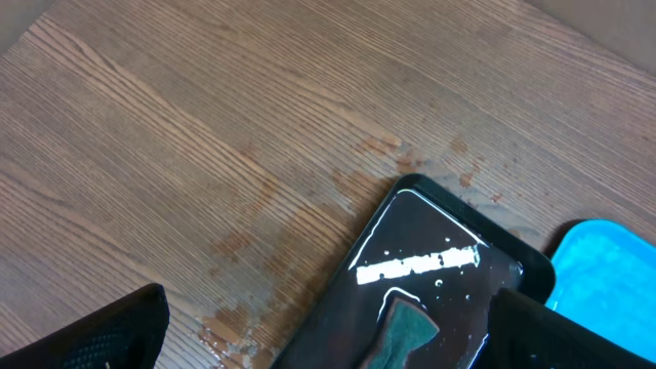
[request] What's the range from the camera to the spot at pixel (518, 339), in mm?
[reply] 82mm.
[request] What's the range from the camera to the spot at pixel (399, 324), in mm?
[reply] 346mm.
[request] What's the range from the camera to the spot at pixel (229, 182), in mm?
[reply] 381mm.
